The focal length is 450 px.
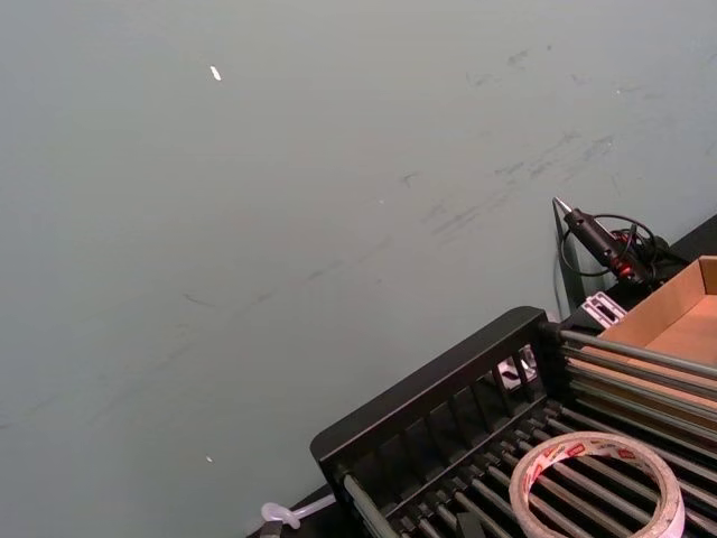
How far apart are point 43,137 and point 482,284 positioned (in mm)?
416

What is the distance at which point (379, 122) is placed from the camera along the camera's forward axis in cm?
40.8

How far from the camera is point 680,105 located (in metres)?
0.570

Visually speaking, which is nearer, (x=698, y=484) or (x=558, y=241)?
(x=698, y=484)

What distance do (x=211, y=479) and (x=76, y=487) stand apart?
0.108 m

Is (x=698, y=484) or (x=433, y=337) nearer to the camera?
(x=698, y=484)

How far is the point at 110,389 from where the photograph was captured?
365mm

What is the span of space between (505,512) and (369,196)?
279 mm

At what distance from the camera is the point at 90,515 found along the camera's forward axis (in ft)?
1.242

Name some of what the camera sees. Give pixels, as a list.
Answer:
- ring [596, 483]

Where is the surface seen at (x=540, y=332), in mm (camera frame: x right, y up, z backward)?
(148, -52, -368)

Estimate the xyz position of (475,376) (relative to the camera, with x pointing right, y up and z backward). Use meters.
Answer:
(0.090, -0.085, -0.352)

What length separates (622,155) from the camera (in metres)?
0.543

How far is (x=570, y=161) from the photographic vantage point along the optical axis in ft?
1.679

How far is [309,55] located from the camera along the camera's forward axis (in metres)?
0.374

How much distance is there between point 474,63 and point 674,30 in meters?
0.303

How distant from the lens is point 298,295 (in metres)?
0.408

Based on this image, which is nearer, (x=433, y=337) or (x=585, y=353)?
(x=585, y=353)
